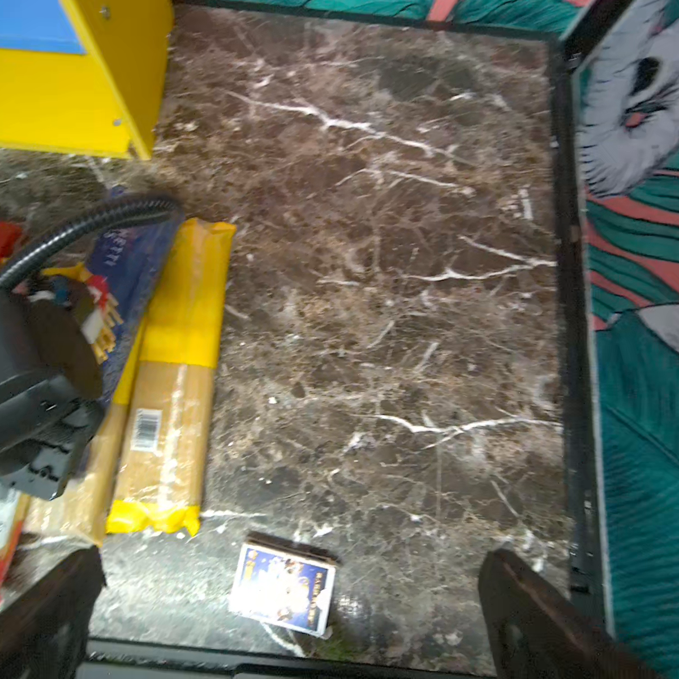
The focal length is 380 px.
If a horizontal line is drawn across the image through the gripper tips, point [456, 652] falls below it.
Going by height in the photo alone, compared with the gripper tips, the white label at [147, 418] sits higher.
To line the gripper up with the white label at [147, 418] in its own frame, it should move 0.14 m left and 0.14 m down.
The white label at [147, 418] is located 0.32 m from the end effector's fingertips.
